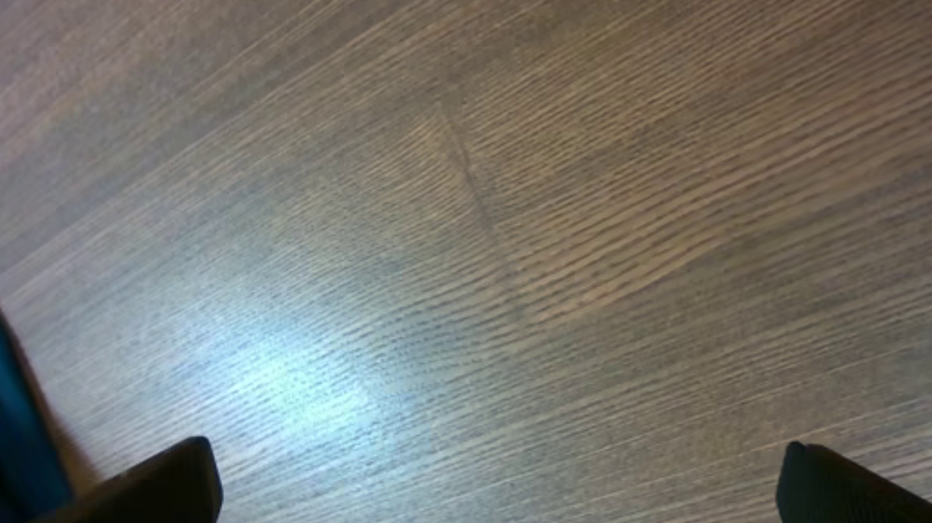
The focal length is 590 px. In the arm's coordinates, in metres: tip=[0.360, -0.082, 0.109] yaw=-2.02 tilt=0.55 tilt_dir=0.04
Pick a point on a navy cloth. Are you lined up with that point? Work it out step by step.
Navy cloth: at (2, 473)
Where the gripper would land: (607, 368)
Error right in the image ≈ -0.316 m
Error up in the image ≈ -0.069 m
Image right, in the arm's axes = (cos(yaw), sin(yaw)) = (cos(-2.02), sin(-2.02)) = (-0.434, -0.901)
Image up, in the arm's axes = (-sin(yaw), cos(yaw)) = (0.901, -0.434)
Move = error right * image right + error up * image up = -0.316 * (-0.434, -0.901) + (-0.069) * (0.901, -0.434) = (0.075, 0.315) m
Target = tip + move = (0.360, -0.082) + (0.075, 0.315) = (0.435, 0.233) m
Distance to move = sqrt(0.075^2 + 0.315^2) = 0.324 m
Lined up (within 0.02 m)? 0.324 >= 0.02, so no
